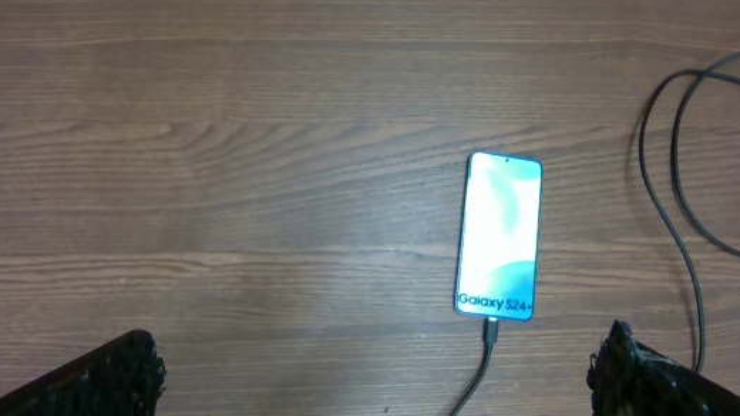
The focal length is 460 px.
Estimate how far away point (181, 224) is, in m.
0.423
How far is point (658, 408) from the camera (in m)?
0.079
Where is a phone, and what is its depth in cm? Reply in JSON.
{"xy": [501, 235], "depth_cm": 44.6}
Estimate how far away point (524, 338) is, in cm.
43.8
